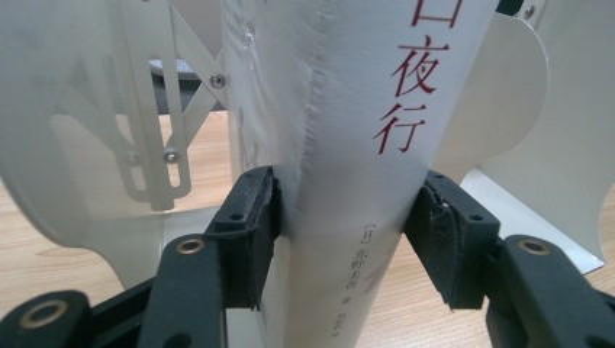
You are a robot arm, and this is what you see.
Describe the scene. A black two-fingered gripper is around a white book with Chinese characters on its spine. Pale metal bookend-like panels with slots and screws stand on both sides. Everything sits on a light wood-grain surface.
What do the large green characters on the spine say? The large characters on the spine are red, not green, and the clearly visible ones read 夜行.
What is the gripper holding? The black gripper fingers are on either side of a white book, gripping it by its spine end.
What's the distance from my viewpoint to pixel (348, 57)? 6.0 cm
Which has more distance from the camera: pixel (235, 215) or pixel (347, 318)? pixel (347, 318)
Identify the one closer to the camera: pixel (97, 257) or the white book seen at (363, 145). the white book seen at (363, 145)
